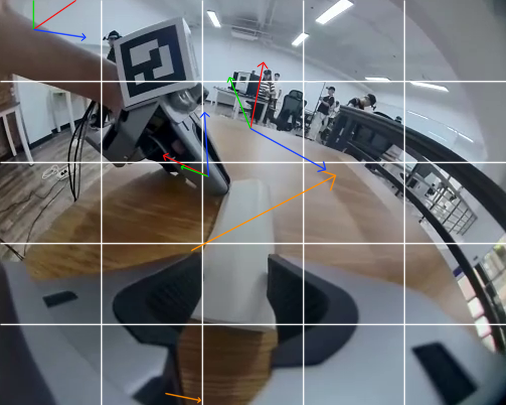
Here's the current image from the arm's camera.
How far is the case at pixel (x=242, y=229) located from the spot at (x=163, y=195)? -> 12.1 centimetres
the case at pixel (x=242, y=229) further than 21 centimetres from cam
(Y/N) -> N
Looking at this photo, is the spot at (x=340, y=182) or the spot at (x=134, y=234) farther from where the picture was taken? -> the spot at (x=340, y=182)
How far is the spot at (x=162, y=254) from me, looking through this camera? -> 12.5 centimetres
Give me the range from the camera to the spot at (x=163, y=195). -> 17.6 centimetres
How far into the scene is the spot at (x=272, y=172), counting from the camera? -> 31.5 centimetres
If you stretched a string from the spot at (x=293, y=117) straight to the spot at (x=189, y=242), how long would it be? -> 337.0 centimetres
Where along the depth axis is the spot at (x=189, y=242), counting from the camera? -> 14.4 centimetres
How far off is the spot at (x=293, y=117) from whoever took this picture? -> 283.0 centimetres
